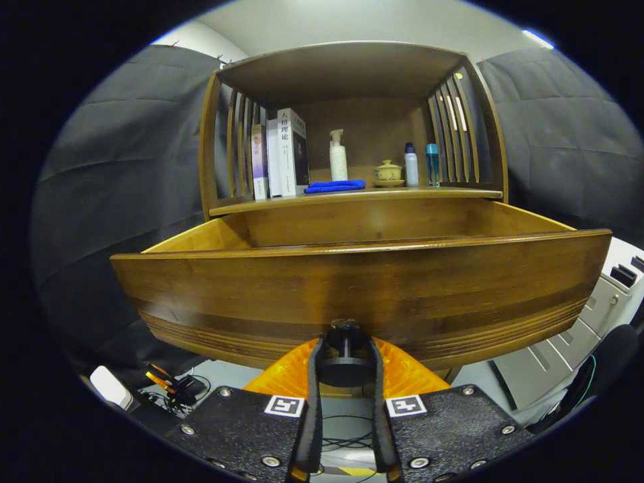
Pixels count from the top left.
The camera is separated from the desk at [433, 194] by thirty centimetres.
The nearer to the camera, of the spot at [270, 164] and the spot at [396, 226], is the spot at [396, 226].
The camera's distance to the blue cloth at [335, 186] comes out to fifty-two centimetres.
